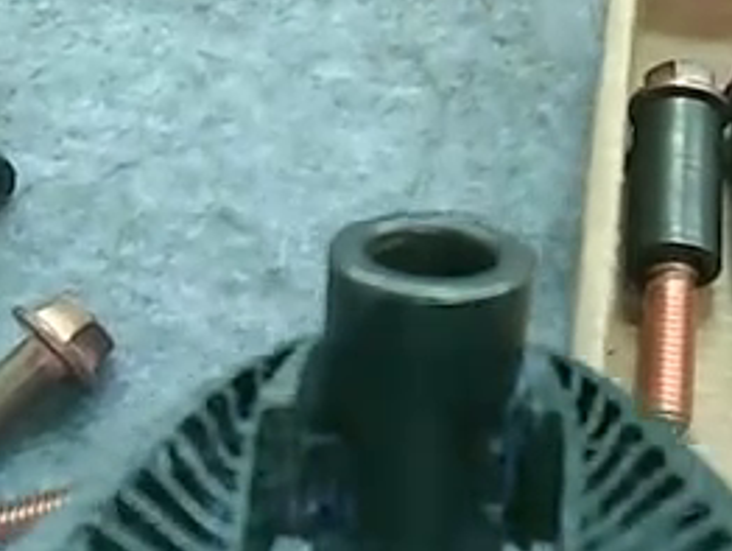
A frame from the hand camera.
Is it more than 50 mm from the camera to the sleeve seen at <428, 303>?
Yes.
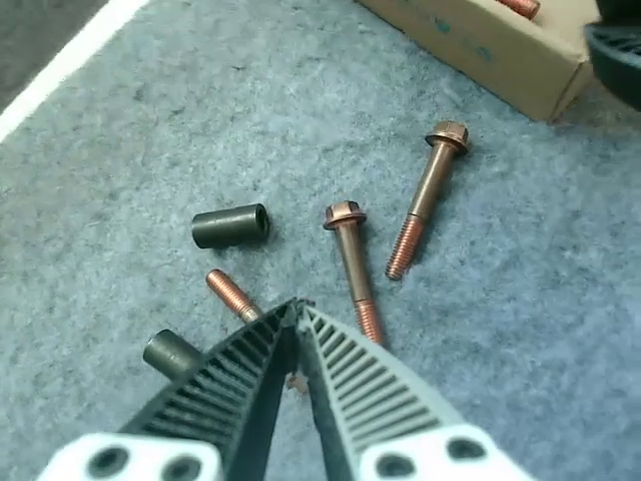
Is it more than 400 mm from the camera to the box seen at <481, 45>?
No.
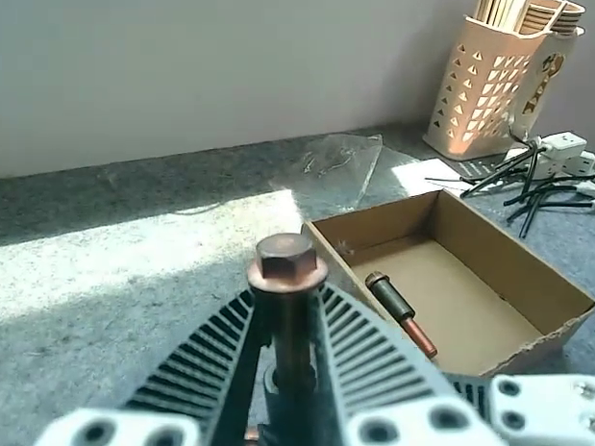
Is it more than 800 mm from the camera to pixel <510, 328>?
No.
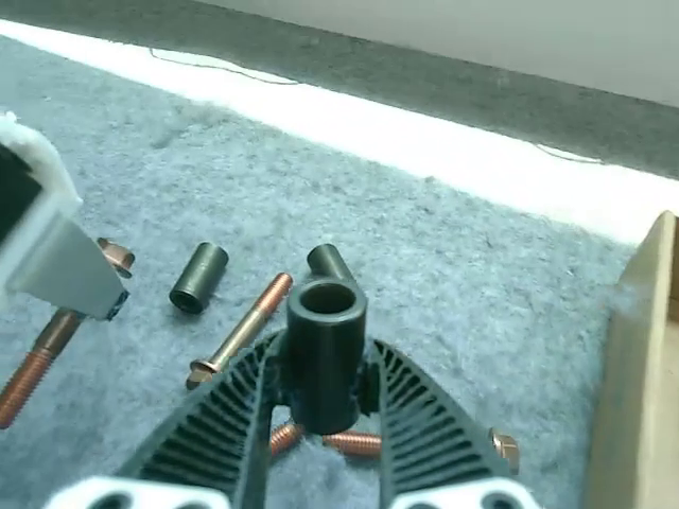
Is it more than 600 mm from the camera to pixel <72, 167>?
No.
